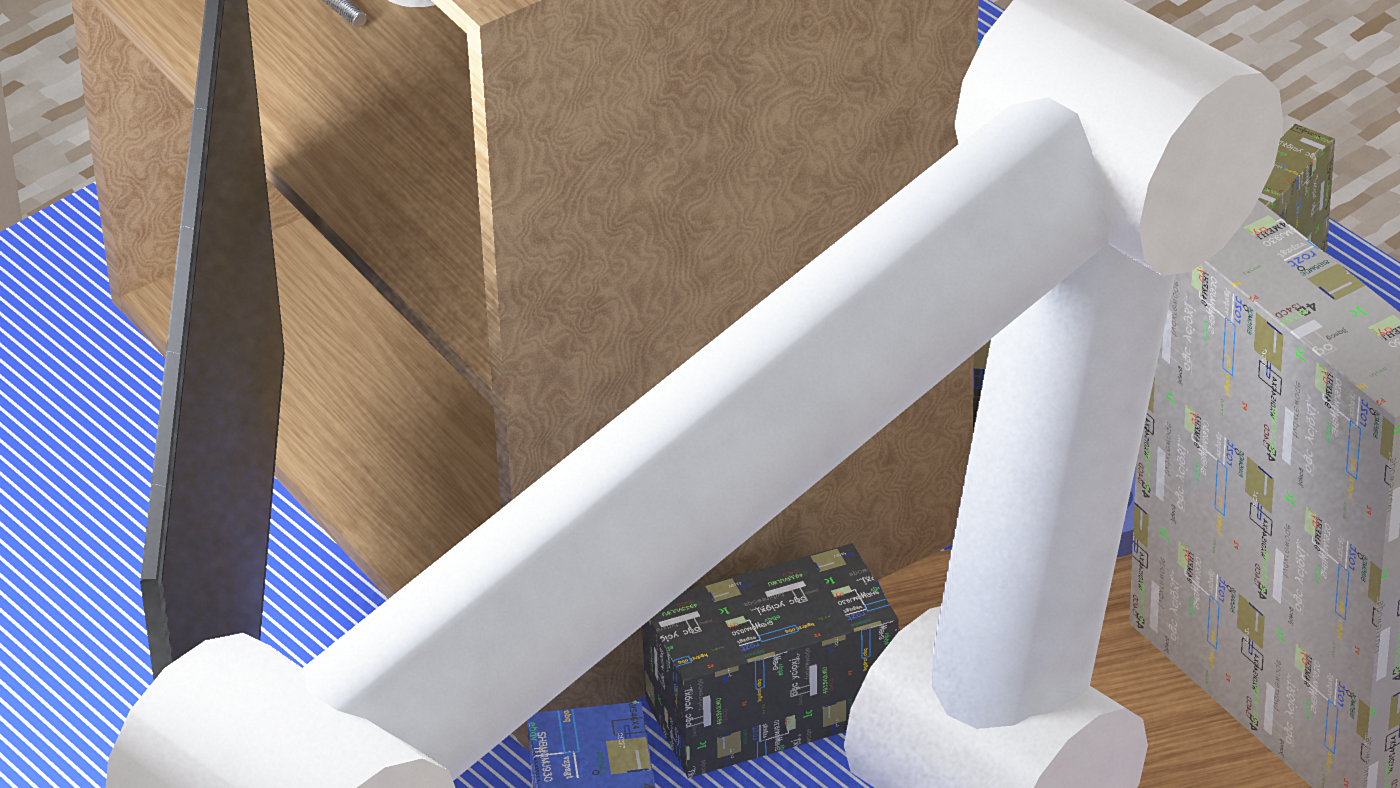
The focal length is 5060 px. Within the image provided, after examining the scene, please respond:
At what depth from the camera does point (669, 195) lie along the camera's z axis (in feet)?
8.576

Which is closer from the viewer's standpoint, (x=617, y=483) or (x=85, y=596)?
(x=617, y=483)

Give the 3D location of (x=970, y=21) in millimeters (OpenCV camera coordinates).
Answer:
(143, -197, 2674)

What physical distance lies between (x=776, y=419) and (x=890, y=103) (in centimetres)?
41.7

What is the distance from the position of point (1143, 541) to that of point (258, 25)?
58.1cm

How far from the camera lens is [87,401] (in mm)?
3031

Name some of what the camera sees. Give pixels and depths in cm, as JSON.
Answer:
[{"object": "box", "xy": [764, 658], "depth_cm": 274.4}]

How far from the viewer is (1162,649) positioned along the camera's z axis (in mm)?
2843

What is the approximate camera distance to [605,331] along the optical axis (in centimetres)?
264.4

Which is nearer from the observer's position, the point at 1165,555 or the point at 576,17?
the point at 576,17

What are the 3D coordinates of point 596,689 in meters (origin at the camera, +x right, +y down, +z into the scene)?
(-0.057, 0.164, 2.804)

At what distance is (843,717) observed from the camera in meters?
2.797

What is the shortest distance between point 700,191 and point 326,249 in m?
0.539

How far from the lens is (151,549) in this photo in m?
2.251

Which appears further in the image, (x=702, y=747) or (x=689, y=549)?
(x=702, y=747)

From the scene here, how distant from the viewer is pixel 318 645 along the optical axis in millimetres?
2869

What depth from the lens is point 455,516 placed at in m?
2.928

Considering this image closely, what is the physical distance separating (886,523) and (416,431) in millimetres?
300
